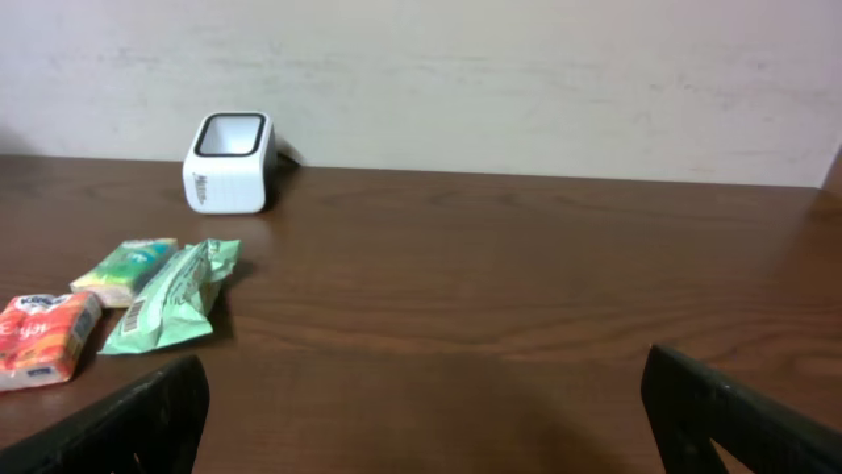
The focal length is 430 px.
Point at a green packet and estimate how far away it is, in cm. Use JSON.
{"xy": [165, 317], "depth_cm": 29.8}
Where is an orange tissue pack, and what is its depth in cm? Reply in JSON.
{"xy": [48, 321], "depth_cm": 29.6}
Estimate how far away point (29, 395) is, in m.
0.278
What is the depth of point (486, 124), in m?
0.579
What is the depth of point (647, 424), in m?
0.270
